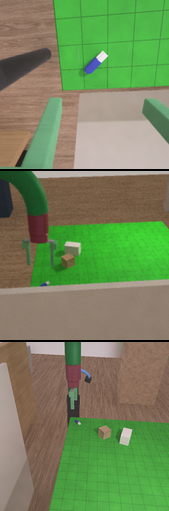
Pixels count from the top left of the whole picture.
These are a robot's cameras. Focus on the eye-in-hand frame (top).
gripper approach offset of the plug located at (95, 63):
10.5 cm
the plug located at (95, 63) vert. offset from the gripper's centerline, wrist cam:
2.0 cm up
